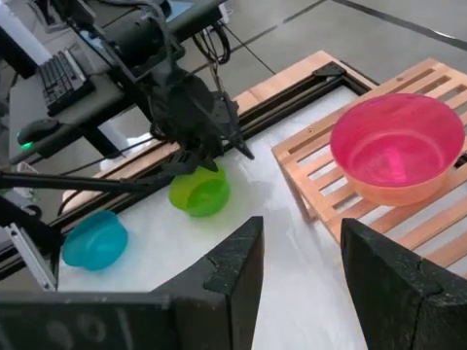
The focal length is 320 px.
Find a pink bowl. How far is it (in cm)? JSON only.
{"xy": [397, 146], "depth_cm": 32.7}
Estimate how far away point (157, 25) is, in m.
0.412
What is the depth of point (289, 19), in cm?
300.6
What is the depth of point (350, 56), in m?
2.306
